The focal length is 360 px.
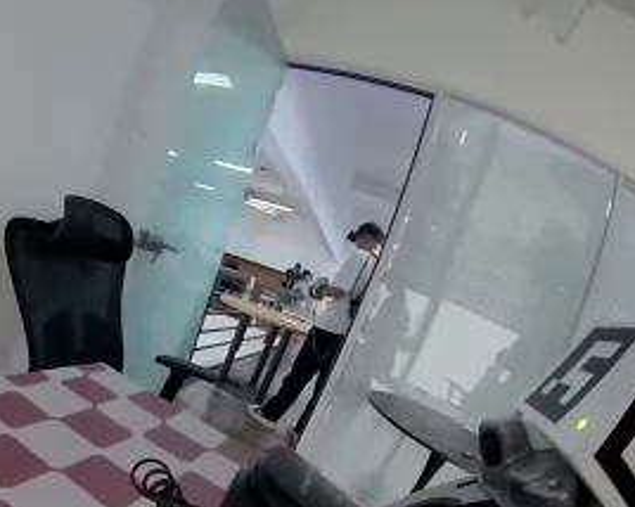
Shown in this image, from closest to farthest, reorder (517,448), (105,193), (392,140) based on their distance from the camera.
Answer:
(517,448)
(105,193)
(392,140)

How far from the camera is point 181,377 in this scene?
1.137 meters

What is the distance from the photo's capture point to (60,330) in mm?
862

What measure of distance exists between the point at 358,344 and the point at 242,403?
1.333 m

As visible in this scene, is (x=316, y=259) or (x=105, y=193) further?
(x=316, y=259)

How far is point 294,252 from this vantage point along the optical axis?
2908mm

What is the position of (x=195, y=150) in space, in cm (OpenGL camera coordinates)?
(-53.6, 50.1, -166.3)

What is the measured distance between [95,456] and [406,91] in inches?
93.08

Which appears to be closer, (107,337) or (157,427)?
(157,427)

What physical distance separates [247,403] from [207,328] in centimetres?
79.5

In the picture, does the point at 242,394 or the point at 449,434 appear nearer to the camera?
the point at 449,434

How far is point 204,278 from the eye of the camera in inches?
79.83

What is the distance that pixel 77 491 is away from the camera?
0.761ft

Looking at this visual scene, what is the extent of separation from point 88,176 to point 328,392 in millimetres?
1645

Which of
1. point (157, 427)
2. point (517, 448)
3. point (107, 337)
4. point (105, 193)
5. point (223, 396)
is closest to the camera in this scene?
point (517, 448)

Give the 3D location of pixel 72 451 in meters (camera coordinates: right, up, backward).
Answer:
(-0.264, -0.207, -0.287)

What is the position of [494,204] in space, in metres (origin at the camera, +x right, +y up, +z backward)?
(0.966, 0.296, -2.082)

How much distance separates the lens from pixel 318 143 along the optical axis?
7.699 ft

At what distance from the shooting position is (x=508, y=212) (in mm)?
2072

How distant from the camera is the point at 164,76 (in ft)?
4.381

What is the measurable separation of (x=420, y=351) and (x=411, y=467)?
696 millimetres

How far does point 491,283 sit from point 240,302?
71.29 inches

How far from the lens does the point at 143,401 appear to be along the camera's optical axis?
0.485m
